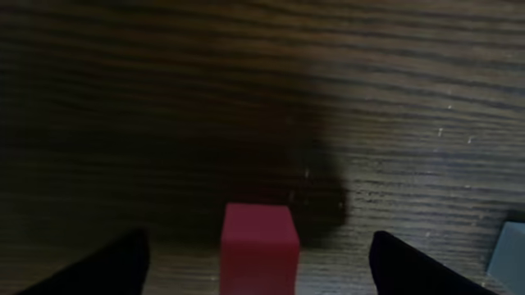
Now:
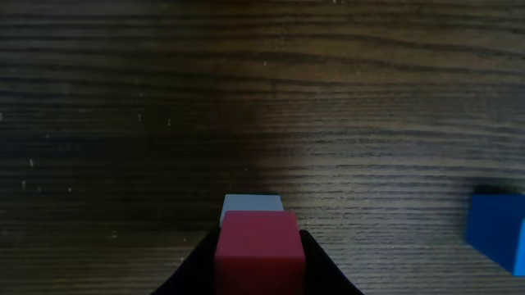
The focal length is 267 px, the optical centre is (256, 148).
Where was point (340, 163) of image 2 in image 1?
out of view
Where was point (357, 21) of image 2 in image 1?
out of view
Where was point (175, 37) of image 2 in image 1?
[509, 44]
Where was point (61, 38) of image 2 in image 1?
[381, 36]
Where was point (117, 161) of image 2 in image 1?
[403, 178]
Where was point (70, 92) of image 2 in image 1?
[374, 97]
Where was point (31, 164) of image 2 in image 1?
[309, 174]
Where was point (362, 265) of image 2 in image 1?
out of view
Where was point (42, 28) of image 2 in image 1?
[363, 22]
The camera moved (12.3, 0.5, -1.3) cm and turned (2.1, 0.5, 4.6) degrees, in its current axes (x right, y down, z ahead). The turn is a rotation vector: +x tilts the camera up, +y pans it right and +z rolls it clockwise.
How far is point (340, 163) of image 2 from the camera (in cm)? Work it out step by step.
Same point in image 1: out of view, so can't triangulate
Depth ≈ 12.5 cm
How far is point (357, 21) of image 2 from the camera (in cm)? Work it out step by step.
Same point in image 1: out of view, so can't triangulate
Depth ≈ 11.4 cm
